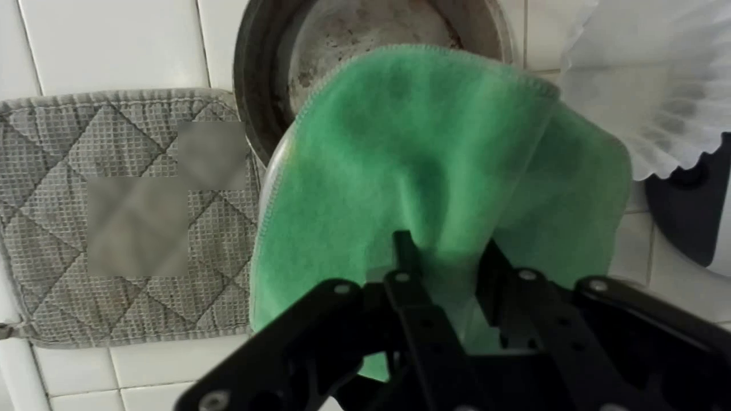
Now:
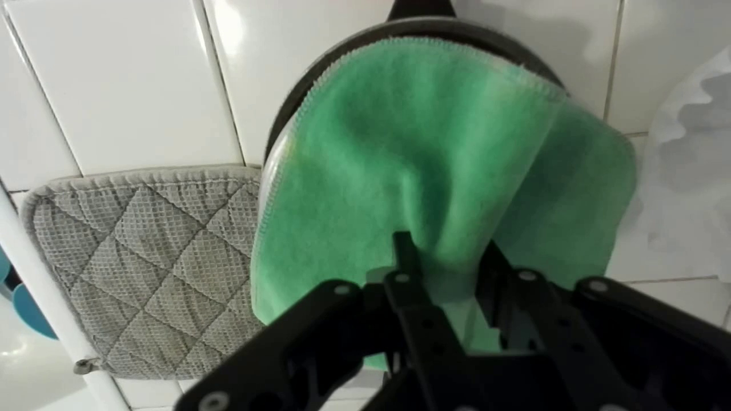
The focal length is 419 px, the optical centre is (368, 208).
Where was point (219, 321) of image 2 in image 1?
[168, 263]
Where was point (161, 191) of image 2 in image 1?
[125, 110]
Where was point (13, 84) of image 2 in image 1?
out of view
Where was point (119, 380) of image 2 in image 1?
[38, 350]
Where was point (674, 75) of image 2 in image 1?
[574, 19]
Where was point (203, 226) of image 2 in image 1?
[163, 150]
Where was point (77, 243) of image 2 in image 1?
[25, 167]
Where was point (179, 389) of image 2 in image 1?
[110, 360]
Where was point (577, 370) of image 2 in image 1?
on the gripper
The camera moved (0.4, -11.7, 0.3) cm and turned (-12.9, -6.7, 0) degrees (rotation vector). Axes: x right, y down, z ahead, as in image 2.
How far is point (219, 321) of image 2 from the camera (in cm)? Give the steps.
In image 1: (168, 263)
Lens distortion: small
Corrected for the turn = (168, 263) rotated by (12.9, 6.7, 0) degrees = (226, 168)
Disparity in y = 168 - 321 = -153 px
Pixels from centre = 168 - 208 = -40 px
Depth = (focal length · move down - pixels from centre · move ahead) / disparity = (419 · (-11.7) - (-40) · 0.3) / (-153) = (-4902.3 - (-12)) / (-153) = -4890.3 / (-153) = 32.0 cm
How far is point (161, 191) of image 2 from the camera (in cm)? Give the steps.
In image 1: (125, 110)
Lens distortion: small
Corrected for the turn = (125, 110) rotated by (12.9, 6.7, 0) degrees = (170, 13)
Disparity in y = 13 - 191 = -178 px
Pixels from centre = 13 - 208 = -195 px
Depth = (focal length · move down - pixels from centre · move ahead) / disparity = (419 · (-11.7) - (-195) · 0.3) / (-178) = (-4902.3 - (-58.5)) / (-178) = -4843.8 / (-178) = 27.2 cm
